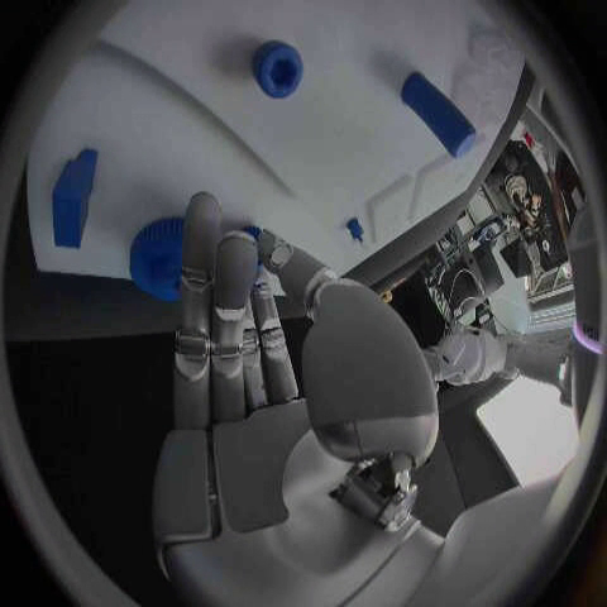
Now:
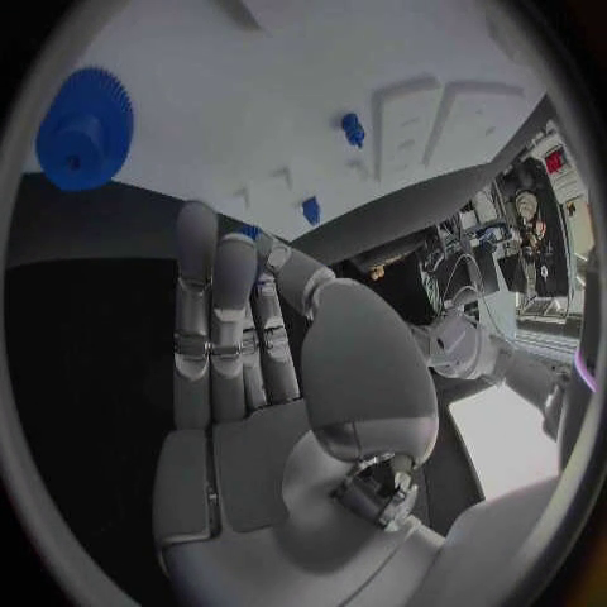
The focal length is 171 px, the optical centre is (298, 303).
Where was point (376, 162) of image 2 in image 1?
[373, 233]
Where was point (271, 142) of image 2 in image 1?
[301, 247]
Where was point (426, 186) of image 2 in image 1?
[416, 228]
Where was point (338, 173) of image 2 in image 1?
[346, 249]
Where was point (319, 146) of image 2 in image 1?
[332, 239]
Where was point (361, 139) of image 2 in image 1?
[362, 235]
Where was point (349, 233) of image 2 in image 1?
[356, 278]
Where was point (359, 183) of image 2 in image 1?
[362, 248]
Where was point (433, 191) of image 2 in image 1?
[422, 228]
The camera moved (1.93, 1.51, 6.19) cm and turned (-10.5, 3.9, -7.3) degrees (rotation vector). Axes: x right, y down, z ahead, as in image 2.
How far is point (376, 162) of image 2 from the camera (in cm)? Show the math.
Same point in image 1: (373, 233)
Lens distortion: too large to triangulate
Estimated depth: about 14.7 cm
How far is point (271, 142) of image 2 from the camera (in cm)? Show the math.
Same point in image 1: (301, 247)
Lens distortion: too large to triangulate
Estimated depth: about 10.2 cm
